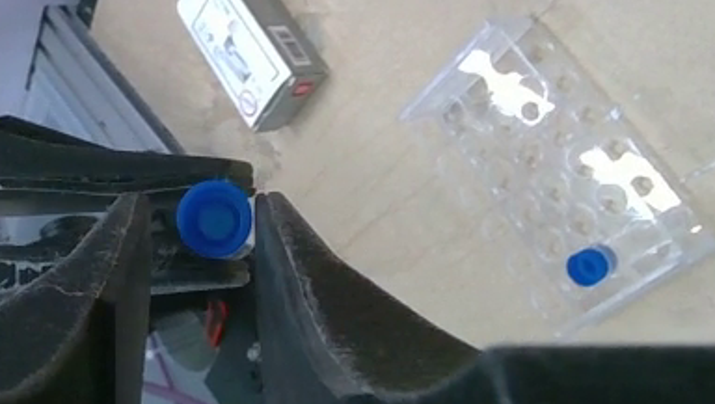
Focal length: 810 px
What's the distance to the surface at (542, 0) from the camera position? Tell me briefly.
39.7 centimetres.
Tell me the depth offset from the surface at (339, 339) to the surface at (313, 103). Answer in a sentence.
Depth difference is 42.8 centimetres.
How far is the surface at (343, 317) away from the surface at (714, 75)? Tell me briefly.
About 31.1 centimetres apart.
I'd like to know how much farther the surface at (88, 103) is than the surface at (714, 75) from where the camera is. Tell me briefly.
Roughly 33.5 centimetres farther from the camera.
How far does the camera sit from the surface at (343, 317)? Tell me briefly.
8.9 centimetres, roughly.
How far would I have to move to get from the surface at (542, 0) to the surface at (313, 103) in a straight line? Tell me briefly.
Roughly 16.4 centimetres.
How far away does the surface at (442, 133) sit from the point where this was shot? Answer in a sentence.
That's 45.1 centimetres.
